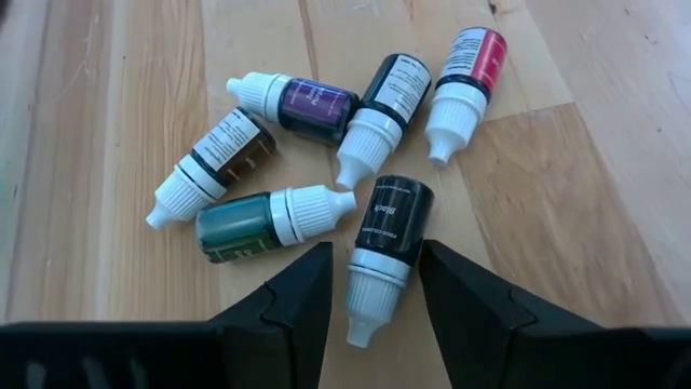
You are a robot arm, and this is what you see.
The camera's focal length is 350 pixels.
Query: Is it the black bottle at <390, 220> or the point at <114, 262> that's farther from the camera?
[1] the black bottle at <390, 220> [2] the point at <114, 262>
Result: [2]
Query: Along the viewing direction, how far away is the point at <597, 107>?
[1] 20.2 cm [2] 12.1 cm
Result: [2]
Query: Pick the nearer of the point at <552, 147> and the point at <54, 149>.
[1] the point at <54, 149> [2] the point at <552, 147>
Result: [2]
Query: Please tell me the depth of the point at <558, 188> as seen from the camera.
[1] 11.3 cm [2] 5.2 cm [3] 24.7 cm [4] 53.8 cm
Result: [1]
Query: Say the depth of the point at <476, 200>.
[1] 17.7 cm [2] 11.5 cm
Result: [2]
